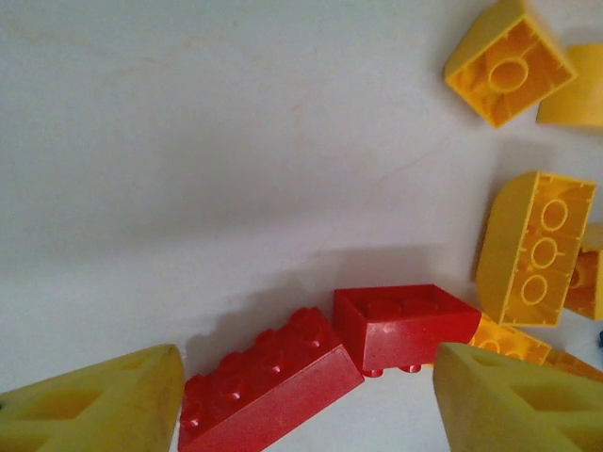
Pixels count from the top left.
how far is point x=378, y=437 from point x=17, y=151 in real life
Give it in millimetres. 188 millimeters
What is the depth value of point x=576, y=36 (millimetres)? 161 millimeters
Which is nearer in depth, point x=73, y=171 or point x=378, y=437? point x=73, y=171
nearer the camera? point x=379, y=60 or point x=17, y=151 point x=17, y=151
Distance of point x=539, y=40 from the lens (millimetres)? 126 millimeters
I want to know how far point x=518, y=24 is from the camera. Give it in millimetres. 124 millimeters
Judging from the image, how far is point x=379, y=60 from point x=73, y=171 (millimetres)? 117 millimeters
